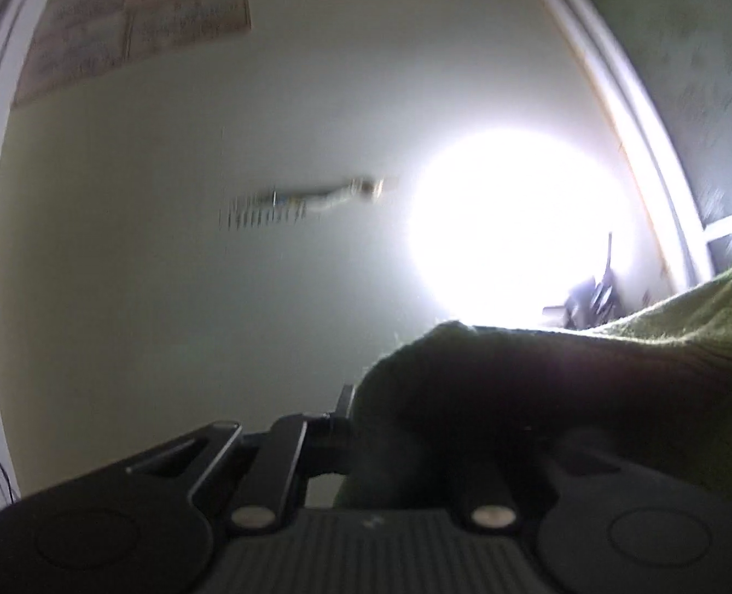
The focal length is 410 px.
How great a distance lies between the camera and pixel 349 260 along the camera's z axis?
24.19 inches

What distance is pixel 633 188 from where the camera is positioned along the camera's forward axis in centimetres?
74.5

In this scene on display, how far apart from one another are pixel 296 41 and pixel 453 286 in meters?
0.543

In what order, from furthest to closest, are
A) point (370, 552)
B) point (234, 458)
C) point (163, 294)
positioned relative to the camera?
point (163, 294), point (234, 458), point (370, 552)

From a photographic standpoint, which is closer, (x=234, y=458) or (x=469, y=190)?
(x=234, y=458)

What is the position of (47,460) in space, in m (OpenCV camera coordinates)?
(-0.538, 0.272, 0.487)

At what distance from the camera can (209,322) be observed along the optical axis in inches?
22.55

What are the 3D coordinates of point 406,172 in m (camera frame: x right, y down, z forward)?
(0.067, -0.206, 0.652)

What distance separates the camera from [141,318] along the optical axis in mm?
555

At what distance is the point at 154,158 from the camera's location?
1.932 ft

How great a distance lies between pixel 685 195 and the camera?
0.664 metres

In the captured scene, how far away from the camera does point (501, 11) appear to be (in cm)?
76.6

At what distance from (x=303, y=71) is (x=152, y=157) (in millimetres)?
306

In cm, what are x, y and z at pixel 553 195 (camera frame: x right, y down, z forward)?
(34.7, -19.0, 68.5)

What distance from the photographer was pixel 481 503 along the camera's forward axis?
0.063m

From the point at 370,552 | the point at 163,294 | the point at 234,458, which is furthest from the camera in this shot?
the point at 163,294

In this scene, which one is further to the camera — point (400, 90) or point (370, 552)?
point (400, 90)

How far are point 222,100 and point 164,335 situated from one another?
16.04 inches

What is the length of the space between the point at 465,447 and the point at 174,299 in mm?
575

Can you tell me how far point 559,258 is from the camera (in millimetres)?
671

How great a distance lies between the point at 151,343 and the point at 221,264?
0.164 metres

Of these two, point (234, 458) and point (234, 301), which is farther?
point (234, 301)

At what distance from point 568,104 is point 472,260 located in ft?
1.539
